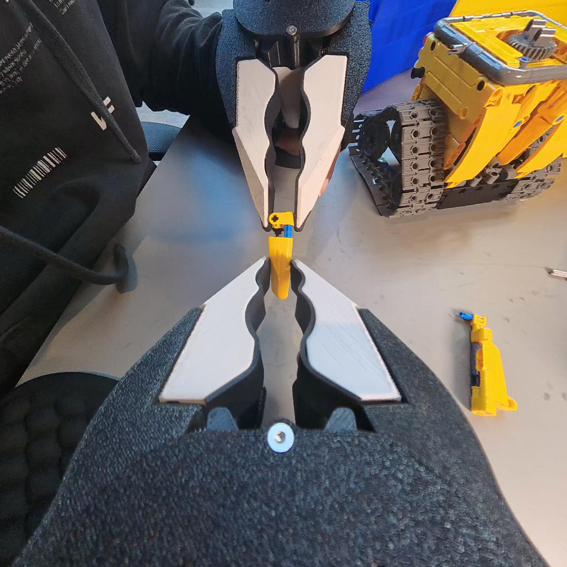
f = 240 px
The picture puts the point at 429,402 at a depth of 0.062 m.
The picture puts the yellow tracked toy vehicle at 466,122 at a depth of 0.176 m.
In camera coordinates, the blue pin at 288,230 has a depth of 0.148 m.
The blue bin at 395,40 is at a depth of 0.320 m.
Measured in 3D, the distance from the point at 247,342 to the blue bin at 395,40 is 0.453 m.
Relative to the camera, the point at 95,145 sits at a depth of 0.203 m.
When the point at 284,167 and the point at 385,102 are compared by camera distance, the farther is the point at 385,102.
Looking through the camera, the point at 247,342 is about 0.080 m away.
